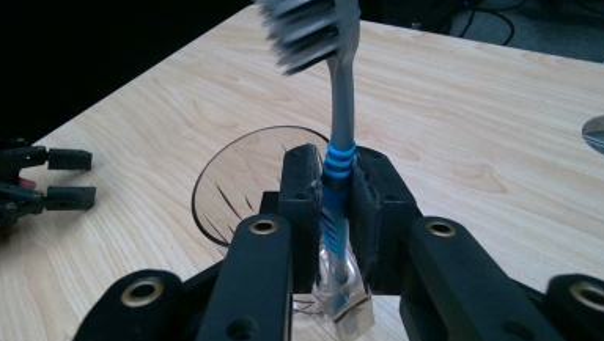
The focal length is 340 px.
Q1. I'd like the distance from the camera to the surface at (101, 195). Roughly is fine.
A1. Approx. 353 mm

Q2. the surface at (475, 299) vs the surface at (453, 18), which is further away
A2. The surface at (453, 18)

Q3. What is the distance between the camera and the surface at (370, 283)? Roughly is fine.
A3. Approx. 84 mm

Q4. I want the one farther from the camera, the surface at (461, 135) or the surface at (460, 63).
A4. The surface at (460, 63)

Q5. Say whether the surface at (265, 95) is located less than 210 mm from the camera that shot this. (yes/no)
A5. No

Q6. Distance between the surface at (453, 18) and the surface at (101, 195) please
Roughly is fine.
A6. Approx. 1723 mm

